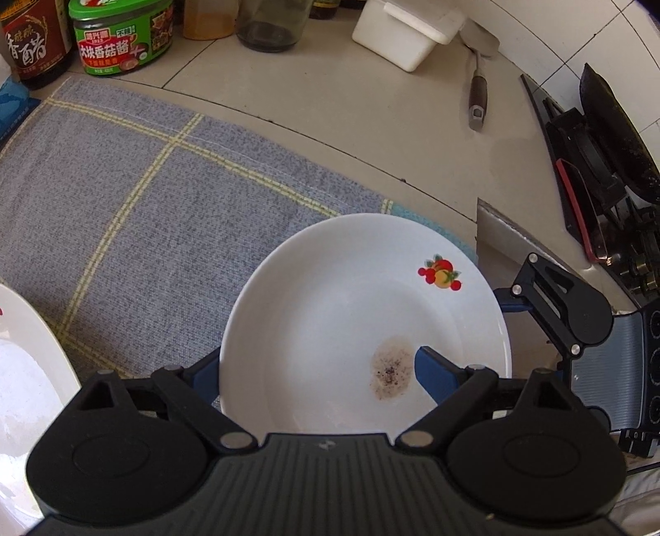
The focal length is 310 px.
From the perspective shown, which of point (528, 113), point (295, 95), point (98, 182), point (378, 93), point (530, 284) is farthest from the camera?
point (528, 113)

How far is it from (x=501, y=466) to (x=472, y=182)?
28.0 centimetres

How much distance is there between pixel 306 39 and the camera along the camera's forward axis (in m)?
0.27

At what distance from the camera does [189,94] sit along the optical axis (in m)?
0.20

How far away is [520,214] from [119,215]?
0.37m

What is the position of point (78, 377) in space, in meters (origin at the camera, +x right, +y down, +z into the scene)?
(-0.140, 0.057, 0.125)

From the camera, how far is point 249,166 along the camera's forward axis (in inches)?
7.64

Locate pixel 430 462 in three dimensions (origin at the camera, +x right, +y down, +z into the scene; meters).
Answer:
(0.021, 0.038, 0.052)

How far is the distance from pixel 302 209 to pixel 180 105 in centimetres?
13.5

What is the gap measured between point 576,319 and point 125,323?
28.6cm

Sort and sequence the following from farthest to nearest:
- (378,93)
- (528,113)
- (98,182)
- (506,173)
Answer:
(528,113) > (506,173) > (378,93) > (98,182)

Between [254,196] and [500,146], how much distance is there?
31.1 cm

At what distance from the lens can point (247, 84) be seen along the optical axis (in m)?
0.22

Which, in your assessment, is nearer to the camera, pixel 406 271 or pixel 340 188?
pixel 406 271

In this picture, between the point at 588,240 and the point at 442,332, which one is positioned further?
the point at 588,240

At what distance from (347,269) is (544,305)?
0.463 ft

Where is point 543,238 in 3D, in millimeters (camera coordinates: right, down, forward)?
(250, -45, 290)

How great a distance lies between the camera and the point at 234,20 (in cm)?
22.1

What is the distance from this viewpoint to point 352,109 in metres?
0.24

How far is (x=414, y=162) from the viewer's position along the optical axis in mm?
248

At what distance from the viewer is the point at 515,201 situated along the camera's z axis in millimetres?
288

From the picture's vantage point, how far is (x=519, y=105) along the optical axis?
0.40 m

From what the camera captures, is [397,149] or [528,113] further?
[528,113]
